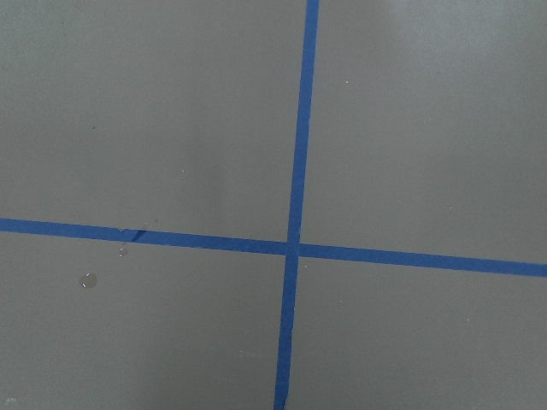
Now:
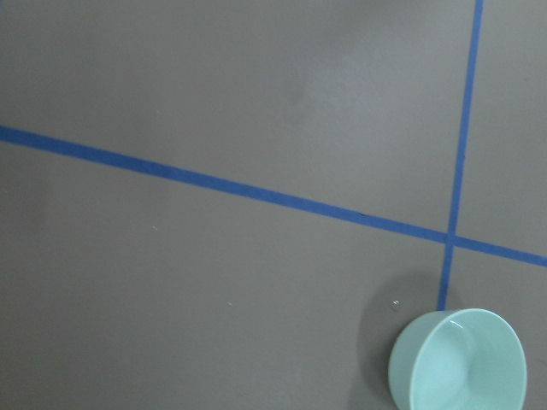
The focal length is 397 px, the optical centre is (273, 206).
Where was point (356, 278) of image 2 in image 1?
out of view
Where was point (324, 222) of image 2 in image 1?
out of view
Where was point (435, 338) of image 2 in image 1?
out of view
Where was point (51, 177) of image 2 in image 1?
[369, 284]
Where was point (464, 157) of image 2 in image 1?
out of view
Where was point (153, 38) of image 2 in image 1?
[431, 141]
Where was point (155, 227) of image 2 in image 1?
[463, 319]
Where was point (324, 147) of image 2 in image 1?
out of view
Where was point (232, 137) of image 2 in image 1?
[521, 220]
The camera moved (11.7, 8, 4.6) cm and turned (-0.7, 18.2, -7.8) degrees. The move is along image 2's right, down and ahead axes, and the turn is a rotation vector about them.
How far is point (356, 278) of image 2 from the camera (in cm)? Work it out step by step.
Match in image 1: out of view, so can't triangulate
Estimated depth ≈ 33.8 cm
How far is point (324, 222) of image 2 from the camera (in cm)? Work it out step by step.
Match in image 1: out of view, so can't triangulate
Estimated depth ≈ 33.1 cm
